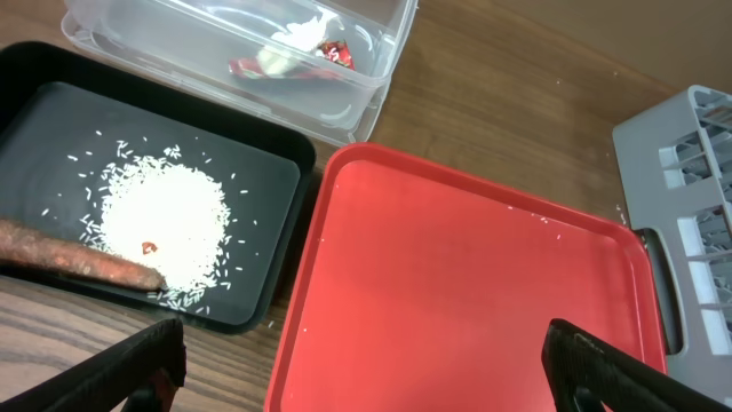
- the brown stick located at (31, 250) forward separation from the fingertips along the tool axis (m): 0.154
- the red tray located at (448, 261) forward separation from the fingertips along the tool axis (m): 0.251
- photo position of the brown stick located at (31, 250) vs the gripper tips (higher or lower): higher
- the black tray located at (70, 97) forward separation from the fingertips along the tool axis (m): 0.276
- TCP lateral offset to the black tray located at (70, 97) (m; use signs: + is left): +0.272
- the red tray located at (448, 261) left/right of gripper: right
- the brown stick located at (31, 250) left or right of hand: left
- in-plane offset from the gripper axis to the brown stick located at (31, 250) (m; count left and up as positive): (+0.243, -0.073)
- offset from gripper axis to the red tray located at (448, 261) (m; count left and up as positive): (-0.086, -0.148)
